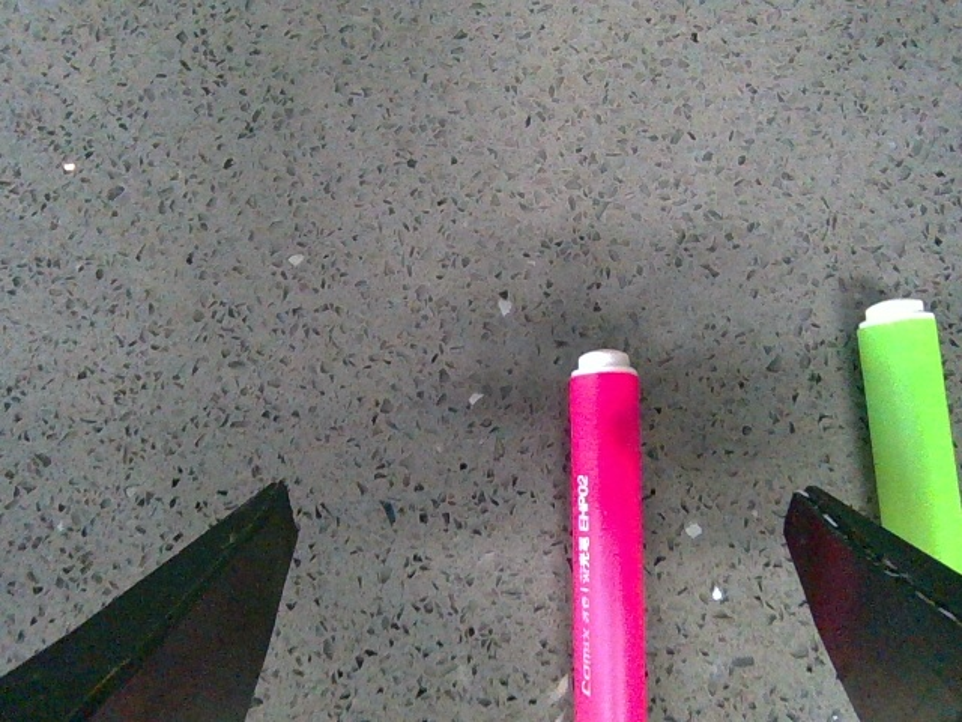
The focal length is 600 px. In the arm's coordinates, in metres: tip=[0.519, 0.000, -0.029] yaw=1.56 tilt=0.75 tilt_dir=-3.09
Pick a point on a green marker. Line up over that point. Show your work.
Green marker: at (911, 427)
Where the gripper would land: (525, 503)
Gap right in the image ≈ 0.082 m
Gap up in the image ≈ 0.016 m
Image right, in the arm's axes = (cos(yaw), sin(yaw)) = (cos(1.56), sin(1.56)) = (0.011, 1.000)
Image up, in the arm's axes = (-sin(yaw), cos(yaw)) = (-1.000, 0.011)
Move = gap right · image right + gap up · image up = 0.082 · (0.011, 1.000) + 0.016 · (-1.000, 0.011) = (-0.015, 0.082) m
New position = tip + move = (0.519, 0.000) + (-0.015, 0.082) = (0.504, 0.082) m
Distance to move = √((-0.015)² + 0.082²) = 0.083 m
Already lined up (within 0.02 m)? 0.083 ≥ 0.02, so no
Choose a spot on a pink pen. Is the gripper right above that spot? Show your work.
Pink pen: at (606, 542)
Where the gripper would land: (525, 503)
Gap right in the image ≈ 0.016 m
Gap up in the image ≈ -0.008 m
Image right, in the arm's axes = (cos(yaw), sin(yaw)) = (cos(1.56), sin(1.56)) = (0.011, 1.000)
Image up, in the arm's axes = (-sin(yaw), cos(yaw)) = (-1.000, 0.011)
Move = gap right · image right + gap up · image up = 0.016 · (0.011, 1.000) + (-0.008) · (-1.000, 0.011) = (0.008, 0.016) m
New position = tip + move = (0.519, 0.000) + (0.008, 0.016) = (0.527, 0.016) m
Distance to move = √(0.008² + 0.016²) = 0.018 m
Lined up (within 0.02 m)? 0.018 < 0.02, so yes
